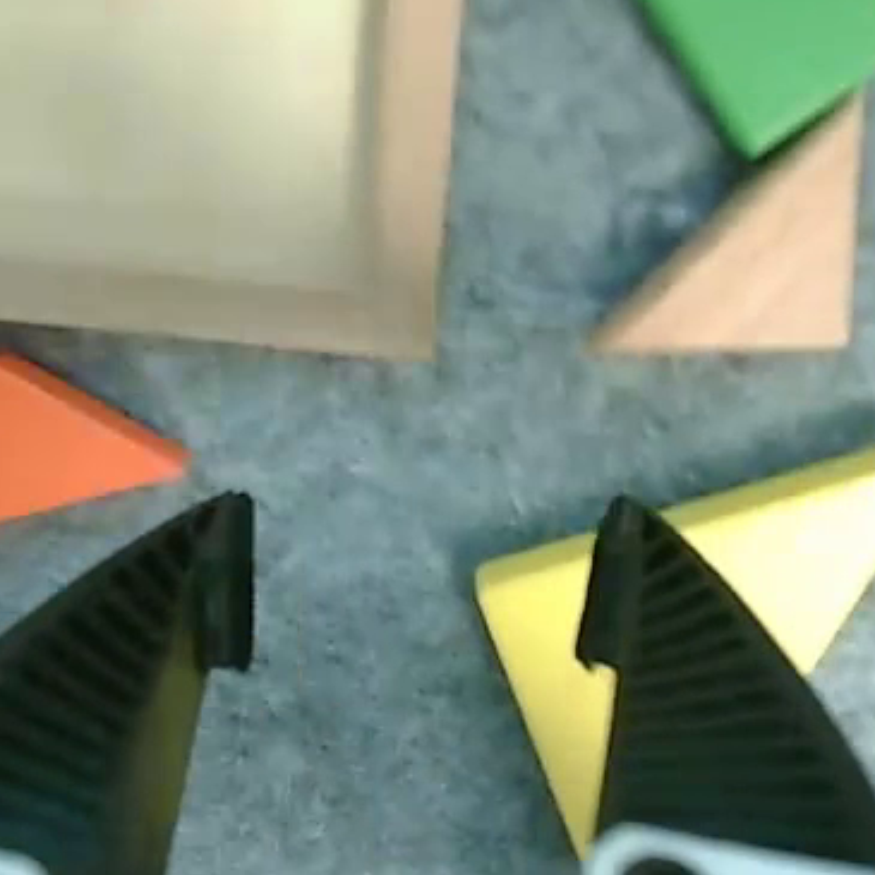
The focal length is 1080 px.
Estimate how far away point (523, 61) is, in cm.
15.3
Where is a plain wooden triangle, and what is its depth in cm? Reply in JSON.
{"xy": [763, 281], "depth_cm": 14.7}
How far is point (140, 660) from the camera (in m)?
0.097
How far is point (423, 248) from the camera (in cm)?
15.3
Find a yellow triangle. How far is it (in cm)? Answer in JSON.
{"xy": [801, 540], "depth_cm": 15.5}
